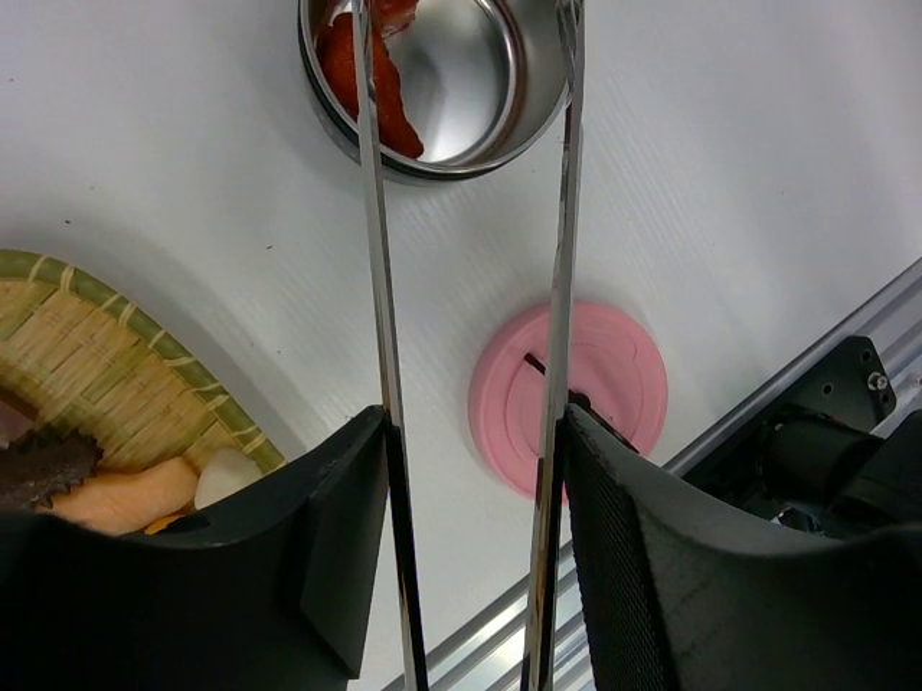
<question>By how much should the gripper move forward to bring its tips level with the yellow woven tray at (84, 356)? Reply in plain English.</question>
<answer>The along-axis distance from the fingertips to the yellow woven tray at (84, 356) works out to 7.8 centimeters.</answer>
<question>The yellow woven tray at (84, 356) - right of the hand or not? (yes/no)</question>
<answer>No.</answer>
